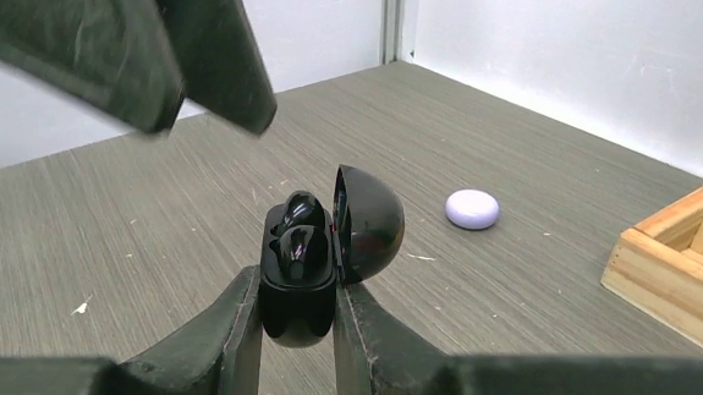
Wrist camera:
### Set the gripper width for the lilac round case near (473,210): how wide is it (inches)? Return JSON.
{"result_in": 2.0}

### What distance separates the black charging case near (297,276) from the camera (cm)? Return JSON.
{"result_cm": 12.0}

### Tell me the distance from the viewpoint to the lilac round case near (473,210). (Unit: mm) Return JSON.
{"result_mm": 443}

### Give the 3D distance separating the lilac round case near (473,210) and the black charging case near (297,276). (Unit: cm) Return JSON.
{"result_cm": 36.0}

